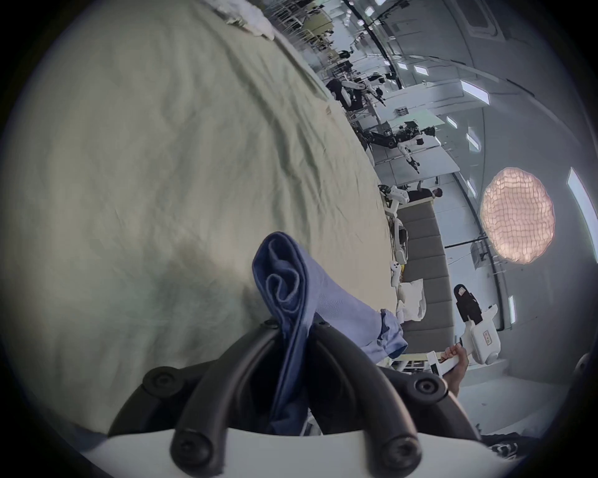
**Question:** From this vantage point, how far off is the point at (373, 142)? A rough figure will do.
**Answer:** Around 239 cm.

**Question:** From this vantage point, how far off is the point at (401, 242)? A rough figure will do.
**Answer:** Around 99 cm.

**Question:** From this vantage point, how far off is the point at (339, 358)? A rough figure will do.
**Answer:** Around 6 cm.

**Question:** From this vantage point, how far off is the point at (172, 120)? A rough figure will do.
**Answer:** Around 11 cm.

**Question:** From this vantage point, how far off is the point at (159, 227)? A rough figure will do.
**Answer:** Around 10 cm.

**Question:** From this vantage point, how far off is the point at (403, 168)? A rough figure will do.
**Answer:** Around 281 cm.

